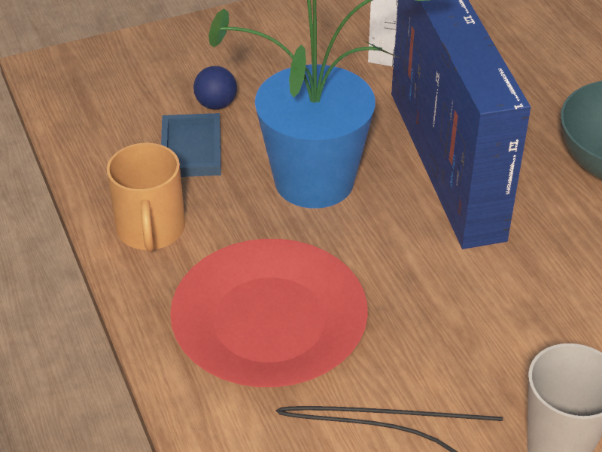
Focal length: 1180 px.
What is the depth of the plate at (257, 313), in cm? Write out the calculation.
Real size ≈ 21.1 cm
Opposite edges: (171, 313), (367, 313)
Apparent size = 367 − 171 = 196 px
Distance from the camera = focal length × real size / apparent size = 1180 × 21.1 / 196 = 127.0 cm
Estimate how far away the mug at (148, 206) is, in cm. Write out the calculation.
Real size ≈ 12.3 cm
Opposite edges: (139, 143), (155, 249)
Apparent size = √((155 − 139)² + (249 − 143)²) = 107 px
Distance from the camera = focal length × real size / apparent size = 1180 × 12.3 / 107 = 135.6 cm
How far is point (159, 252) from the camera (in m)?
1.358
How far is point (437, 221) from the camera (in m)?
1.393
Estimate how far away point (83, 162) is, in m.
1.470
